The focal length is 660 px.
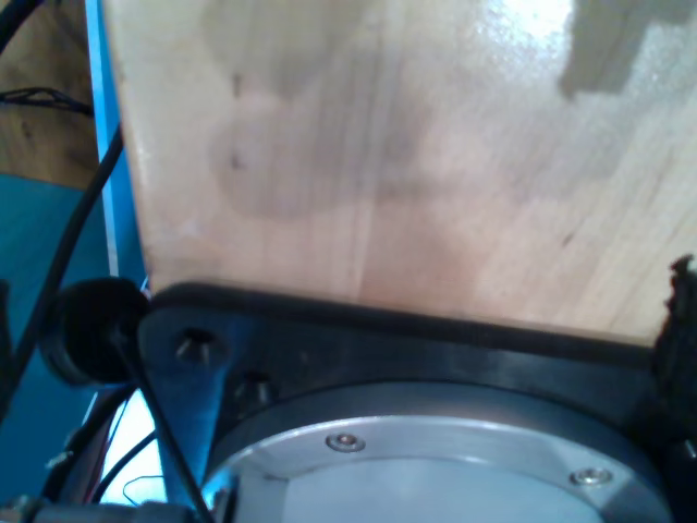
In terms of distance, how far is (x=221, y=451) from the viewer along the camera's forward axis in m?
0.151

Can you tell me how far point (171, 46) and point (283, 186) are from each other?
0.029 metres

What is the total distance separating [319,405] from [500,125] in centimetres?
6.8

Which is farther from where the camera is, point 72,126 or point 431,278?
point 72,126

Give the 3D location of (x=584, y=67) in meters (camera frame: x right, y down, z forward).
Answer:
(0.034, -0.029, 0.096)

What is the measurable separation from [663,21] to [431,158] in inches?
1.49

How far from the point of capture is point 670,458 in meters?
0.158

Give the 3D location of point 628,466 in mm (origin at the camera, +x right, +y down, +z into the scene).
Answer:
(60, 42, 141)

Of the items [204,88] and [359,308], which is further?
[359,308]

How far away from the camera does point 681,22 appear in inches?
3.57

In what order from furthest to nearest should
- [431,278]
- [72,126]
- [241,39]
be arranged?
[72,126] → [431,278] → [241,39]

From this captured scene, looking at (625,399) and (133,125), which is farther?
(625,399)

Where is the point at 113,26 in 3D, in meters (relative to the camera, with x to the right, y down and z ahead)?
(-0.034, -0.035, 0.098)

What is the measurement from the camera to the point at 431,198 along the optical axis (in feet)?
0.378

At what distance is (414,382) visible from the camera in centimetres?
13.6

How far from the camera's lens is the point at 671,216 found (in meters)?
0.114

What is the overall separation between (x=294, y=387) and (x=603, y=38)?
93 mm

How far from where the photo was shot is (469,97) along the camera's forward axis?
0.101 m

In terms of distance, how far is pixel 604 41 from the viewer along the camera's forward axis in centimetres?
9.4

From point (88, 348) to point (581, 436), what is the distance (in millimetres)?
107

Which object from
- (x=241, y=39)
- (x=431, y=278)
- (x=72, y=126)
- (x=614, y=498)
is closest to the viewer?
(x=241, y=39)

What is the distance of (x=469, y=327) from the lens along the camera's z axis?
13.7 centimetres

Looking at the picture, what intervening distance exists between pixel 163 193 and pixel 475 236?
0.057 meters
